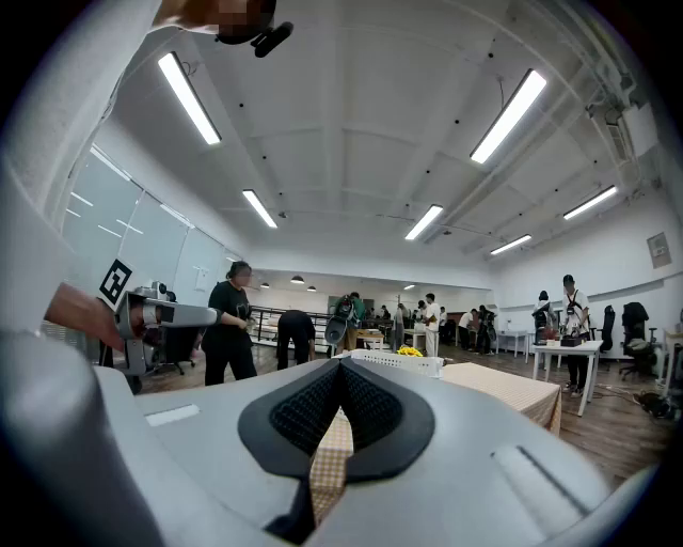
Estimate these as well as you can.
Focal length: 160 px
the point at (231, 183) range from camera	2.82 metres
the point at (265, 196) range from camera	3.28 metres
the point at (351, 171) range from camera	2.73 metres
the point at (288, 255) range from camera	4.16 metres
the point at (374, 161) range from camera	2.47 metres
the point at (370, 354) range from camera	0.69 metres
